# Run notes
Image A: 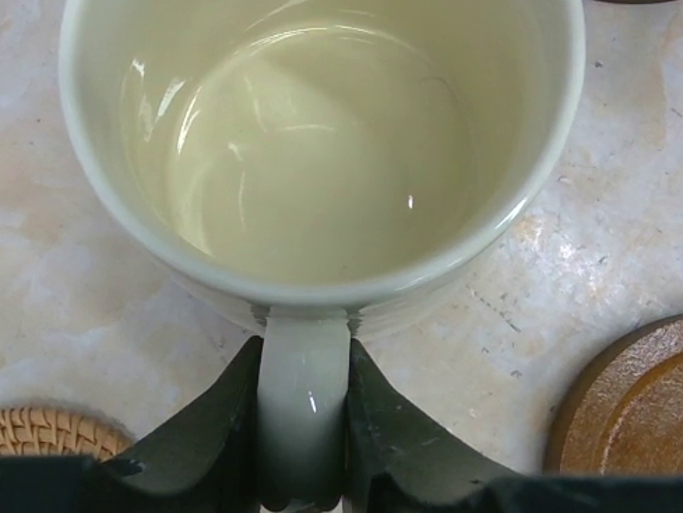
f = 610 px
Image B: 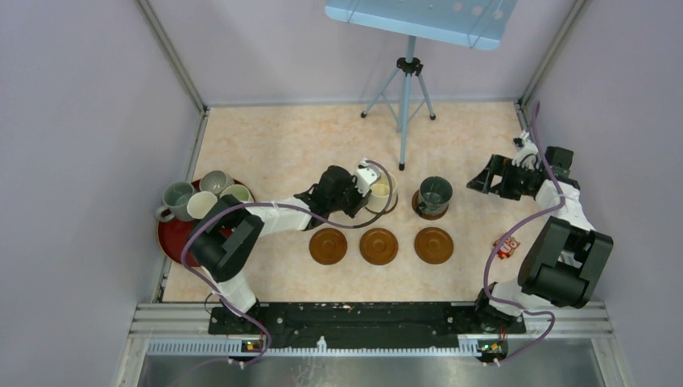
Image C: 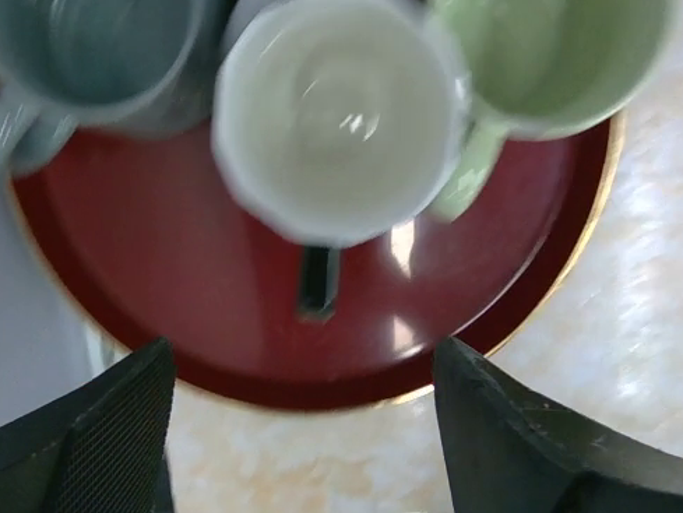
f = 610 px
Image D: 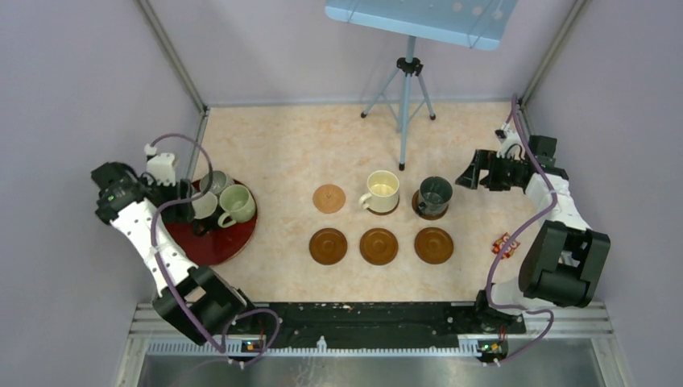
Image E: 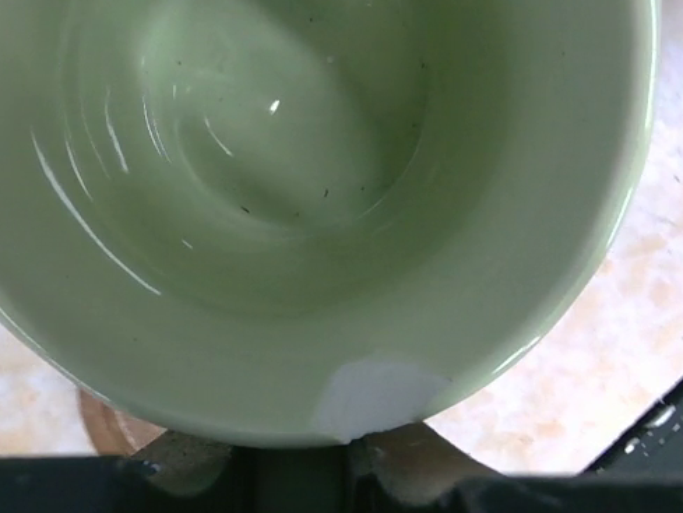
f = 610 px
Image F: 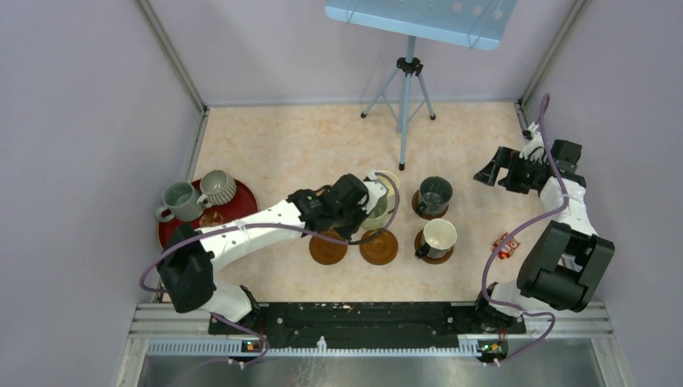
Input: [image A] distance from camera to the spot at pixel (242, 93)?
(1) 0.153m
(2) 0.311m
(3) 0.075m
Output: 1
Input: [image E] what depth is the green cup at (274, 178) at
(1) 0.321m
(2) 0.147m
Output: 2
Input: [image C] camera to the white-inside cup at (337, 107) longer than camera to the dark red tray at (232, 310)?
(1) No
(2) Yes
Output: 1
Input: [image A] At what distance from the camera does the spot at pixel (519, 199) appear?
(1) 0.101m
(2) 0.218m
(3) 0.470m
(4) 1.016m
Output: 1
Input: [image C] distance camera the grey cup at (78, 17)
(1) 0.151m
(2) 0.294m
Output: 2
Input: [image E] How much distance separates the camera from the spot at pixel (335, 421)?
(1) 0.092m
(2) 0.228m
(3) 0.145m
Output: 1
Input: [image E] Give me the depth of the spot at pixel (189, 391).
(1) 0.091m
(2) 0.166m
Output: 1
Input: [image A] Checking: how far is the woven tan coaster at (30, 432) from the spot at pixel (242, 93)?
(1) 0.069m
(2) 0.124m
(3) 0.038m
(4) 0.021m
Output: 2
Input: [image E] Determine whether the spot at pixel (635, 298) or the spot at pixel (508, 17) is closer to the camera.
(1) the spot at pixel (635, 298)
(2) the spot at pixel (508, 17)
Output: 2
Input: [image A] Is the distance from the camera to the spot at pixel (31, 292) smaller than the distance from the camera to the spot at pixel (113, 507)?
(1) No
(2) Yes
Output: 1
